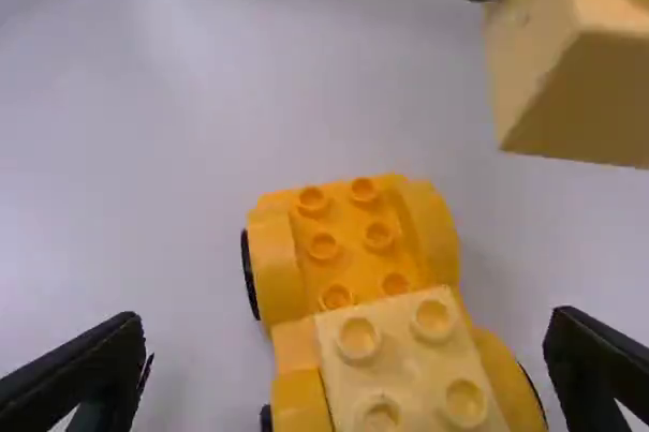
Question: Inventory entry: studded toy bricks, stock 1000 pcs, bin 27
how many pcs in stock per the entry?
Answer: 1000 pcs

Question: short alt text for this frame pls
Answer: Toy brick vehicle between gripper fingers

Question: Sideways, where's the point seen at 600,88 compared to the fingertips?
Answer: 25 millimeters to the right

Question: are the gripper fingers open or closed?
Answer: The fingers are open, with a wide gap between them.

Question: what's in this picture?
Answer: A yellow-orange toy brick vehicle with a pale yellow studded block on it sits on a light surface between two black gripper fingers, with a tan blocky object at the top right.

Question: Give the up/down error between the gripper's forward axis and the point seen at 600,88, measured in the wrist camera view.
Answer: 63 millimeters up

